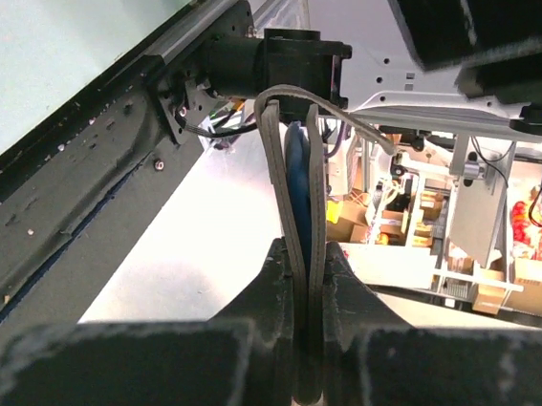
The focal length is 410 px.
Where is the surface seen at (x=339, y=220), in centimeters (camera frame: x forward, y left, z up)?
(394.1, -67.4, -16.6)

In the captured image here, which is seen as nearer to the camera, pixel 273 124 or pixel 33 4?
pixel 273 124

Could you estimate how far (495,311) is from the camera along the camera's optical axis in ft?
13.01

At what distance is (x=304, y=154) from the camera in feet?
0.33

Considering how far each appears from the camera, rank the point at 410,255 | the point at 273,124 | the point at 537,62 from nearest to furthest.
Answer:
the point at 273,124, the point at 537,62, the point at 410,255

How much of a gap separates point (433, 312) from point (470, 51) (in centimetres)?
440.6

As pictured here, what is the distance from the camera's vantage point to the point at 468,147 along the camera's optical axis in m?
0.93

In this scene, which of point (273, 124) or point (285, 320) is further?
point (273, 124)

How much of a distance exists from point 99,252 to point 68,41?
162 millimetres

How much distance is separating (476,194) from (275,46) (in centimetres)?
77.3

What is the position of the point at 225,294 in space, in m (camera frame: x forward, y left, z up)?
(0.582, 0.061, -0.127)

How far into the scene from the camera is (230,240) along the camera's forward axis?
0.57 metres

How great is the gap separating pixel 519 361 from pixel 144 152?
38.1 cm

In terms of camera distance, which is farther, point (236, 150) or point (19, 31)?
point (236, 150)

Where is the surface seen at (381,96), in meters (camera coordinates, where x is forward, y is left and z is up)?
(0.391, -0.109, 0.105)

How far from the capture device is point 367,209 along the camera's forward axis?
3.97m

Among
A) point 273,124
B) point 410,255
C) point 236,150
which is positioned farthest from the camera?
point 410,255

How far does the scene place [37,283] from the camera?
30.5cm

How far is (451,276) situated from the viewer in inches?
156.53

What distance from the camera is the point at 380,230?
4390 millimetres

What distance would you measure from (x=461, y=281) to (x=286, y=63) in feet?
13.84

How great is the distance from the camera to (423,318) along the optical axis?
13.108 feet

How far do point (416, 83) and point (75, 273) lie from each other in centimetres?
33.7
